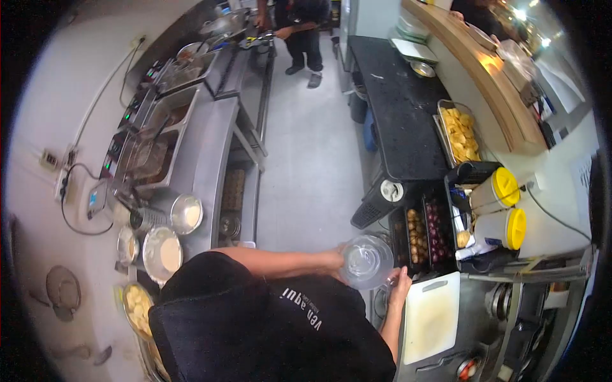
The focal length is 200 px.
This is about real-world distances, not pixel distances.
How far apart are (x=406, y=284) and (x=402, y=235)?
100.7 centimetres

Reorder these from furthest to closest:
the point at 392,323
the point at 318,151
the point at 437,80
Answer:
the point at 318,151 → the point at 437,80 → the point at 392,323

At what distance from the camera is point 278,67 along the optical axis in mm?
1947

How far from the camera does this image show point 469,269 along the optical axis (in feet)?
1.784

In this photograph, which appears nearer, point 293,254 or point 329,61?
point 293,254

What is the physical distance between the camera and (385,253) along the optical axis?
527mm

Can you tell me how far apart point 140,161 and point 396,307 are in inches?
43.95

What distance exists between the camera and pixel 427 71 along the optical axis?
2.895 ft

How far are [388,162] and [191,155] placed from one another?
2.856 ft

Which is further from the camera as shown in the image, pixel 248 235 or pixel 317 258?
pixel 248 235

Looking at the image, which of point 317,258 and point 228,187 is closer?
point 317,258

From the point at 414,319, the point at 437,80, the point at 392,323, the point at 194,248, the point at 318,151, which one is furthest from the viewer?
the point at 318,151

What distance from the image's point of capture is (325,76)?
181.8cm

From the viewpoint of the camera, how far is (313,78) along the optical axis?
183.8 cm

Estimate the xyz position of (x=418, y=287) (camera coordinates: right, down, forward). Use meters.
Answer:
(0.401, 0.310, 0.558)

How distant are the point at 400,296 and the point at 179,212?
2.634 ft

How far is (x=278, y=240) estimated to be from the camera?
142.3cm

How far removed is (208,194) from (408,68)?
4.526ft

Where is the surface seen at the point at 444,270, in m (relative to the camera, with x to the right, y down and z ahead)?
(0.711, 0.362, 0.765)

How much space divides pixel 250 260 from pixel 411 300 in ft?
1.815

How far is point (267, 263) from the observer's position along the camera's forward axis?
0.378m

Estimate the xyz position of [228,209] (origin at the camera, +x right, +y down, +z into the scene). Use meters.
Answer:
(-0.542, 0.072, 1.308)

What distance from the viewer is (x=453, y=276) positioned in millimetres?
540
